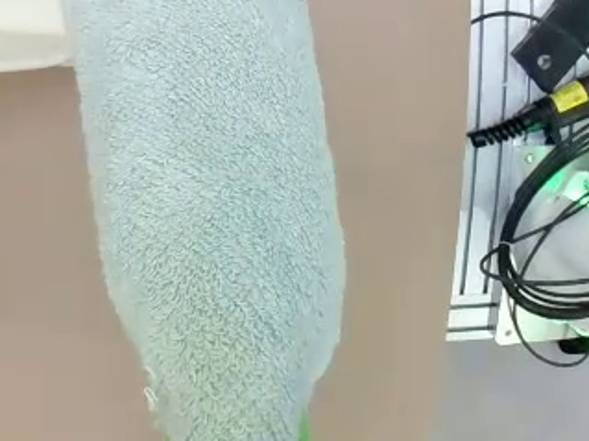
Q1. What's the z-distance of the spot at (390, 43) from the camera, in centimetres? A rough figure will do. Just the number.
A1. 52

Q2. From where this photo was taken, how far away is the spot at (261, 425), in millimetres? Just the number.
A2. 124

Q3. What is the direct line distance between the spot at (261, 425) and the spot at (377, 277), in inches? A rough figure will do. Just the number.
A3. 18

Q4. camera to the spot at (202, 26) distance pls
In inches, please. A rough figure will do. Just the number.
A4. 6

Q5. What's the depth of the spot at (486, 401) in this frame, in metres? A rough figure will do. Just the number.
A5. 1.71

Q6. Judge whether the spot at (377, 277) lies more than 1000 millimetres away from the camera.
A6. no

